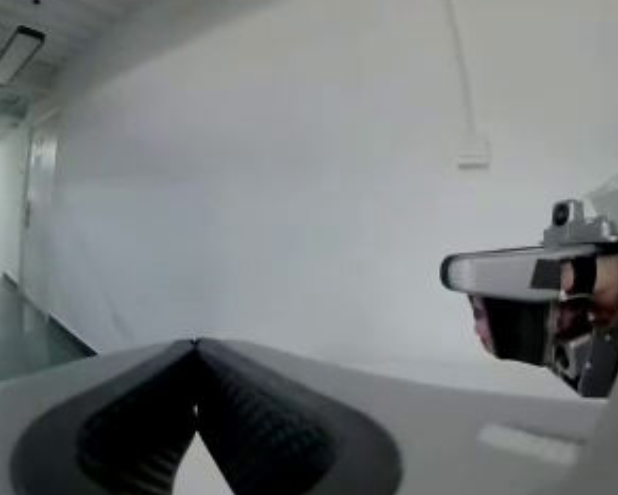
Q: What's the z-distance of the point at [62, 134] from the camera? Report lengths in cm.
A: From the viewpoint of this photo, the point at [62, 134] is 213.4 cm away.
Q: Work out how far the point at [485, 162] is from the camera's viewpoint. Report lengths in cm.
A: The camera is separated from the point at [485, 162] by 92.3 cm.
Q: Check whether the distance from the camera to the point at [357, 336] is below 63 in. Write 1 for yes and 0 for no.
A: 1
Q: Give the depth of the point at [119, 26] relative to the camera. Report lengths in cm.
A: In camera coordinates, the point at [119, 26] has a depth of 168.6 cm.
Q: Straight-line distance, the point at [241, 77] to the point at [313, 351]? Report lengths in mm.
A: The point at [241, 77] and the point at [313, 351] are 1171 mm apart.
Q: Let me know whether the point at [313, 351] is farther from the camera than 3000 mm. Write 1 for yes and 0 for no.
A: 0
